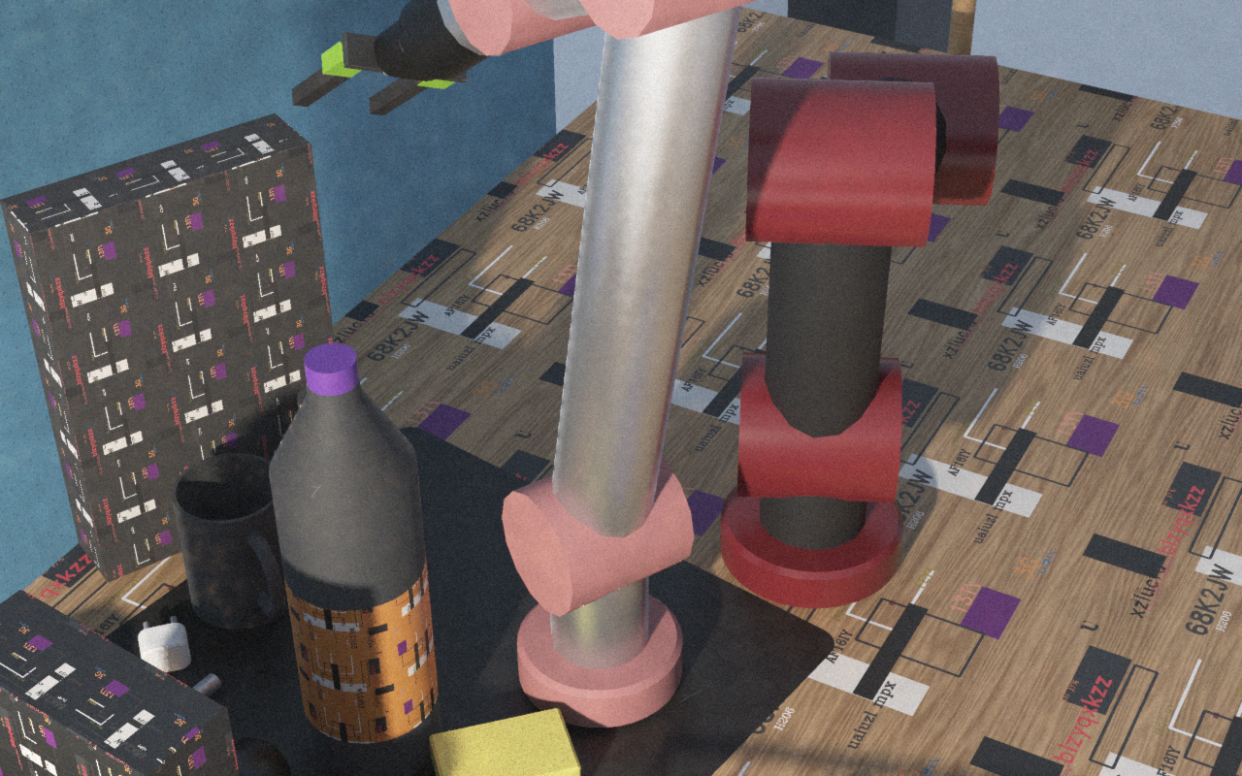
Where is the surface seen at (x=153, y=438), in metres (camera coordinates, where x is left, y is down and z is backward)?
(0.332, 0.036, -1.388)

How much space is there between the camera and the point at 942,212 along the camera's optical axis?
1.835 m

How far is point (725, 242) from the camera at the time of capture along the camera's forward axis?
1797mm

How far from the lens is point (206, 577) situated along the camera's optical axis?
136.3cm

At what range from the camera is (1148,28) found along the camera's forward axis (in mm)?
3631

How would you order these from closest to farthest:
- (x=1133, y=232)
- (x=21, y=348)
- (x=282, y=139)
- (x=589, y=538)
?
(x=589, y=538) → (x=282, y=139) → (x=21, y=348) → (x=1133, y=232)

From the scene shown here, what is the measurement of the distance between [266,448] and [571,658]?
306 mm

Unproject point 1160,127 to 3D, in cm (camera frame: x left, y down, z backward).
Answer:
(-54.3, -26.2, -196.3)

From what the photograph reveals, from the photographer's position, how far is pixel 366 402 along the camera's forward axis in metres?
1.135

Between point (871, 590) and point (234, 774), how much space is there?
0.537 metres

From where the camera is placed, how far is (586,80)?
3486 millimetres

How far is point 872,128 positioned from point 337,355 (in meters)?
0.342

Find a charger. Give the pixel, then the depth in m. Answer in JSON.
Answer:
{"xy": [165, 646], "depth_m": 1.340}

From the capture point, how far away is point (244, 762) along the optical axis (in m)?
1.211

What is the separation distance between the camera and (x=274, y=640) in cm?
137.8

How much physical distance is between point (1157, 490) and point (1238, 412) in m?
0.131

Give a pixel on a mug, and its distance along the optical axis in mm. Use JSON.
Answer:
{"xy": [233, 549], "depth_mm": 1344}

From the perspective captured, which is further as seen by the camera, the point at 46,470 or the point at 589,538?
the point at 46,470

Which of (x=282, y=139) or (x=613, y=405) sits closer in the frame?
(x=613, y=405)
